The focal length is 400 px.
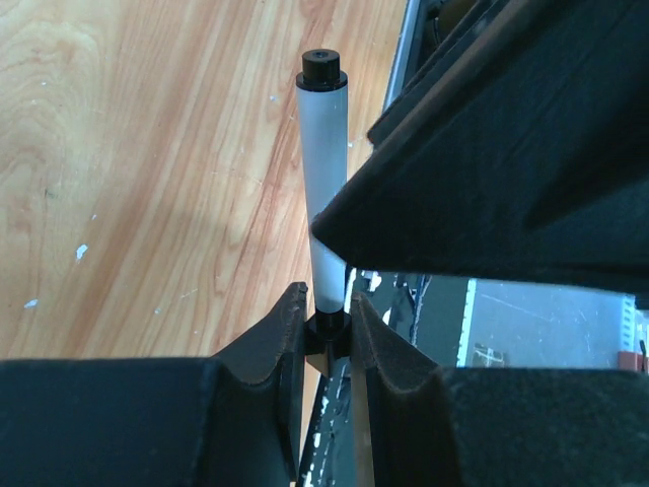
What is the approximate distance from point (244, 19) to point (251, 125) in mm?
60

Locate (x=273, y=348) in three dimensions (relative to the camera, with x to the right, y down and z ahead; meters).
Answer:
(-0.013, 0.022, 0.087)

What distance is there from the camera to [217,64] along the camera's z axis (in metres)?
0.206

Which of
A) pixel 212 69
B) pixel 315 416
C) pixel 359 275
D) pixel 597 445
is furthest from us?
pixel 359 275

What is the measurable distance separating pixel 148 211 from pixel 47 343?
0.220 ft

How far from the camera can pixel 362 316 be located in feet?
0.362

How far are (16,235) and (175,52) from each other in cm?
11.1

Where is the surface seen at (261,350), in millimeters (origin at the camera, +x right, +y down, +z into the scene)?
(-15, 22, 85)

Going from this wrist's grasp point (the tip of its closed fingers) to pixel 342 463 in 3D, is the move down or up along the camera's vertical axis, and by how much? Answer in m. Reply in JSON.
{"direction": "down", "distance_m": 0.112}

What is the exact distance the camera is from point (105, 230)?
0.170m

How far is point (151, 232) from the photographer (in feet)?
0.596

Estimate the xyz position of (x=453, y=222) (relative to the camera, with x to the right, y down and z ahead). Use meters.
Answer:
(0.019, -0.004, 0.061)

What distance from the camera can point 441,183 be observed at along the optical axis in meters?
0.058

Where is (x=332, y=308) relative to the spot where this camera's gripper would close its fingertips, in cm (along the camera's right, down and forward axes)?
(0.1, -0.1, -3.6)

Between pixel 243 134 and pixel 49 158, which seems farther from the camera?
pixel 243 134

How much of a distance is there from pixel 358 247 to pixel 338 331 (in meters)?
0.056

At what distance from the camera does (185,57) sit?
196 mm

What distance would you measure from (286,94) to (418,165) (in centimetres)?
19.4

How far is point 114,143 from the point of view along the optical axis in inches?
6.86

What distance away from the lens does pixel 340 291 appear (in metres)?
0.111

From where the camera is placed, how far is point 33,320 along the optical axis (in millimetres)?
153

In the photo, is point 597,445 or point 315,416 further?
point 315,416

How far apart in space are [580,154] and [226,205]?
177mm

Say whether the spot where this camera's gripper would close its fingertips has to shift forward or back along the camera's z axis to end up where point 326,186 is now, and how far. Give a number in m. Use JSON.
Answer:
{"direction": "back", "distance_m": 0.064}

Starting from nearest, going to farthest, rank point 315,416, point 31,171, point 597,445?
point 597,445 → point 31,171 → point 315,416

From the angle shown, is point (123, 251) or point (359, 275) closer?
point (123, 251)

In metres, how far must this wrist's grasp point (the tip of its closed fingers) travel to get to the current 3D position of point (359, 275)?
0.109
